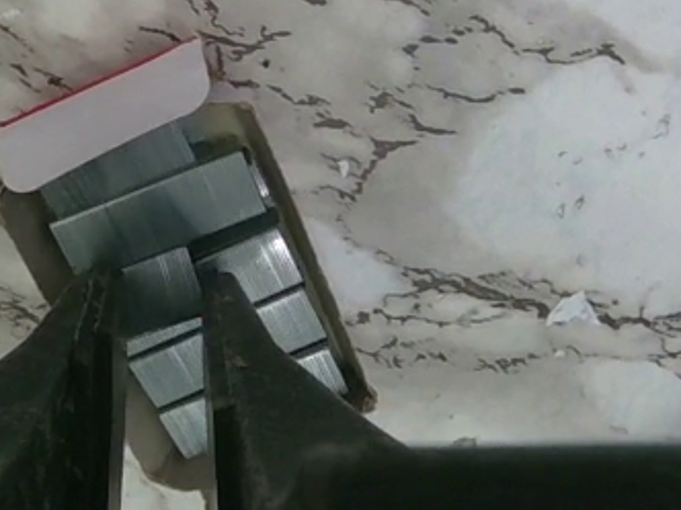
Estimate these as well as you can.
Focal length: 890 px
- Range to the spot at pixel column 187, row 89? Measure in cm. Tell me briefly.
- Looks like 13.4 centimeters.
- Guess how far the staples at pixel column 167, row 226 is from the lens. Measure in cm. Answer in a sentence.
- I'd say 14.5 centimeters.
- Is the spot at pixel column 401, row 5 set back farther from the camera than the spot at pixel column 567, row 162?
- no
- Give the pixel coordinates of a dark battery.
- There isn't a dark battery in this view.
